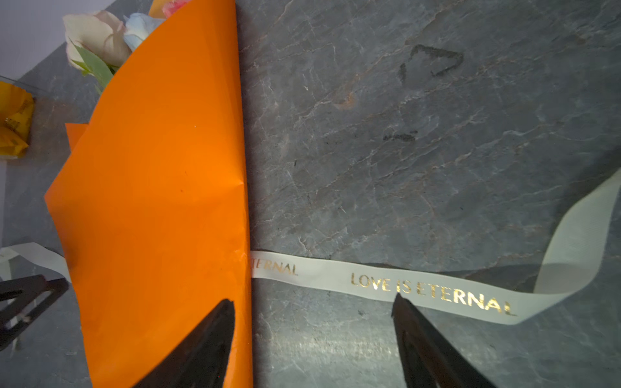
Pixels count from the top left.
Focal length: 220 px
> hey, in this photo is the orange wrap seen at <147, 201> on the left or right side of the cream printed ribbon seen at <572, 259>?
Left
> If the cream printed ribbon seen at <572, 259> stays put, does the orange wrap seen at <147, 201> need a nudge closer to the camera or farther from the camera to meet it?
Closer
